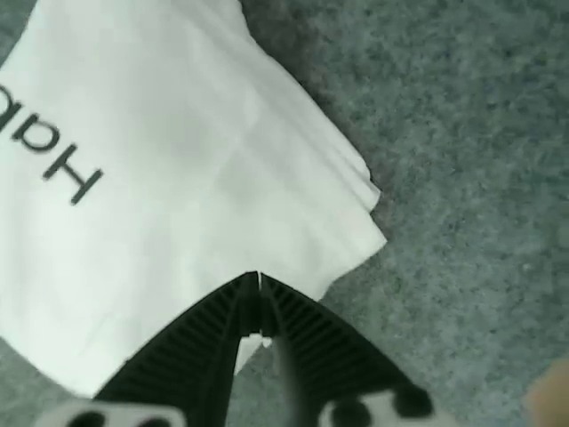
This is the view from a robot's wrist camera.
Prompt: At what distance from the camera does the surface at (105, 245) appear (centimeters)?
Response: about 17.2 centimeters

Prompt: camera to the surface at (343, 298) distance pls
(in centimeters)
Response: about 18.5 centimeters

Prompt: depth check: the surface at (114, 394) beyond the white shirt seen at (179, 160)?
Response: no

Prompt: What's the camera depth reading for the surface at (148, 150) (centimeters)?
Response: about 16.1 centimeters

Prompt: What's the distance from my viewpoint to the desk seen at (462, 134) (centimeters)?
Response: about 16.3 centimeters

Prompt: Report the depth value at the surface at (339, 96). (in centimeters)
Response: about 16.2 centimeters

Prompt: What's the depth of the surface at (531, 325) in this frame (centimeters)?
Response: about 18.0 centimeters

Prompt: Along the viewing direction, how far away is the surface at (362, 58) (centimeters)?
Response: about 15.8 centimeters

